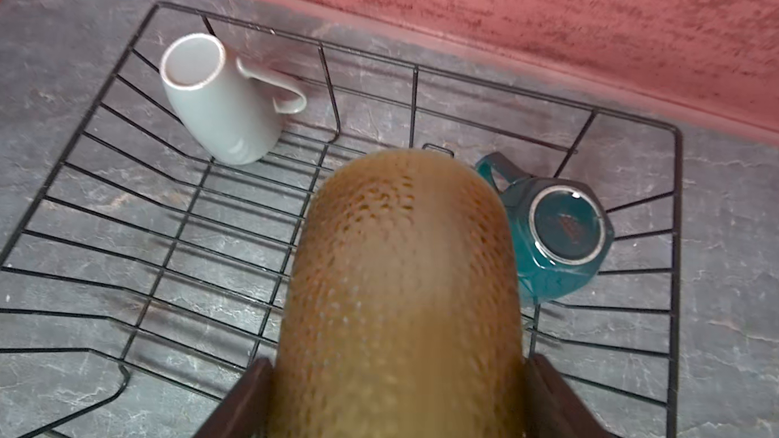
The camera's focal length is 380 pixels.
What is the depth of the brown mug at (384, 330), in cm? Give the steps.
Physical size ≈ 5.8 cm
Opposite edges: (280, 330), (522, 330)
Size in pixels = 522 - 280 = 242 px
Distance = focal length · physical size / size in pixels = 380 · 5.8 / 242 = 9.1 cm
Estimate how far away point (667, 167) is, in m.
0.392
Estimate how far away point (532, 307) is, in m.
0.348
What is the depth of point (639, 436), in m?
0.315
